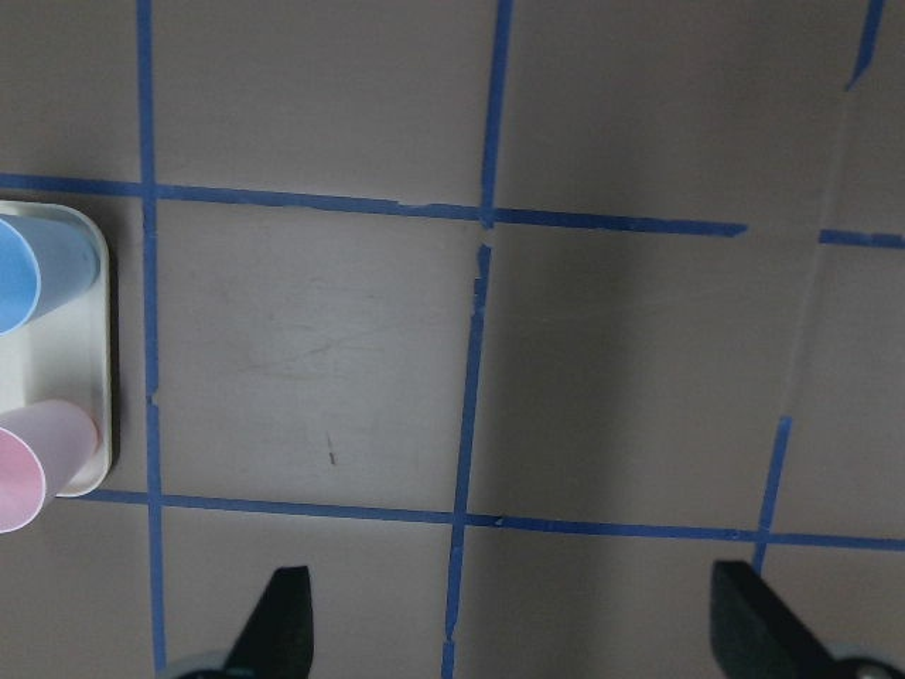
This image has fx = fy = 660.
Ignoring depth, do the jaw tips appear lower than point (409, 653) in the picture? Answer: no
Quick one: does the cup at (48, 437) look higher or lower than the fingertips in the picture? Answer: higher
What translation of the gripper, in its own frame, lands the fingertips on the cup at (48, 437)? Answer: left 28.9 cm / down 3.8 cm / forward 27.5 cm
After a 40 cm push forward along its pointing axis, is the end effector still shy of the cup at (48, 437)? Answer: no
